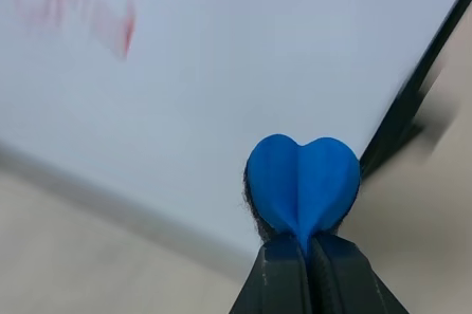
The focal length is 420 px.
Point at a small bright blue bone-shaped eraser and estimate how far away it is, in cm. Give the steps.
Position in the image: (303, 187)
Opposite edges: (257, 144), (344, 215)
Apparent size = √((344 - 257)² + (215 - 144)²) = 112 px
Actual size ≈ 2.9 cm
Distance from the camera = focal length × actual size / apparent size = 420 × 2.9 / 112 = 10.9 cm
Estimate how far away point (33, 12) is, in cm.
17.6
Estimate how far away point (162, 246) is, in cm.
22.9
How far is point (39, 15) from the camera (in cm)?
17.6
